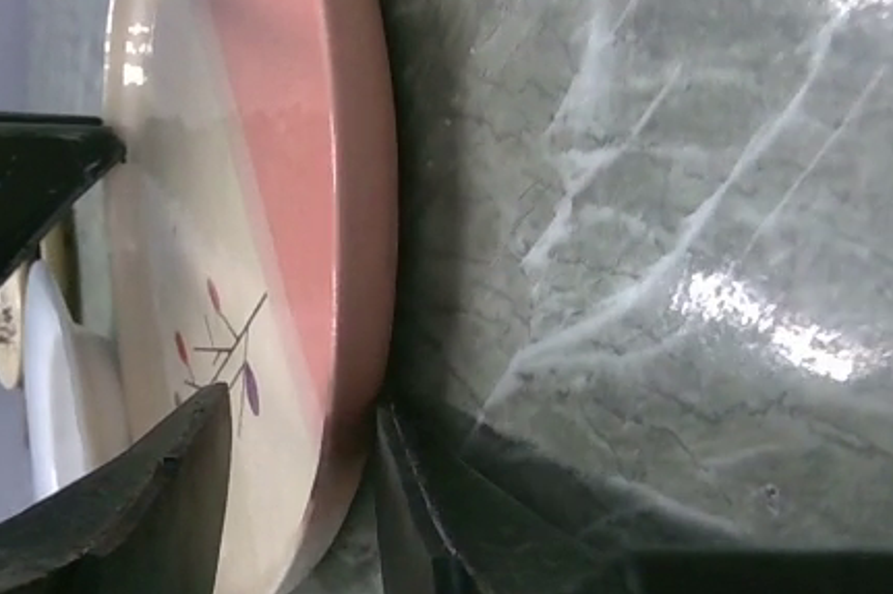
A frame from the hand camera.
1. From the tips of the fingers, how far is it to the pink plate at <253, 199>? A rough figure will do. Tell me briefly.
I estimate 7 centimetres.
